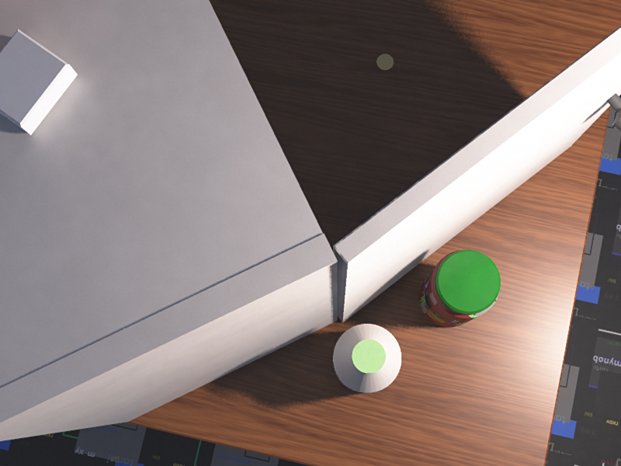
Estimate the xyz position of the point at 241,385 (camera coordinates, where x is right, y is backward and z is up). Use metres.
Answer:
(-0.072, -0.986, -0.160)

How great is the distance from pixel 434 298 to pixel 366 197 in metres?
0.187

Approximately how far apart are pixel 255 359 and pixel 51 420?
0.363m

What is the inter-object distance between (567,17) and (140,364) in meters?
0.689

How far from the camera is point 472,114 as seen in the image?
102.7 cm

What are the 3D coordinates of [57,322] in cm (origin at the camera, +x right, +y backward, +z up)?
(-14.4, -53.3, -5.1)

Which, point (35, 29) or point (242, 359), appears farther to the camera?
point (242, 359)

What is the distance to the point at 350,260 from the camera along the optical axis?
1.754 ft

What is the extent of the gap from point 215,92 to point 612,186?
125.5 centimetres

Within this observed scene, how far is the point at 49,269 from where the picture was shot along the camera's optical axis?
21.20 inches

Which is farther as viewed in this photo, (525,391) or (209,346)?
(525,391)

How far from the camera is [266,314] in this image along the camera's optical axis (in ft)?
2.065

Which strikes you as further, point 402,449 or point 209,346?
point 402,449

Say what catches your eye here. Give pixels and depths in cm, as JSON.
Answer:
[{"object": "bottle", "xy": [366, 358], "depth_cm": 83.4}, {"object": "jar", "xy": [459, 288], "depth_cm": 84.3}]

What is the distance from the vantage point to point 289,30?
3.441 feet

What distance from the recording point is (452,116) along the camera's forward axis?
3.372 feet

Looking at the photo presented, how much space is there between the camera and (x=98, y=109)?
0.553 meters

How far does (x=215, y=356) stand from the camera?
739 mm
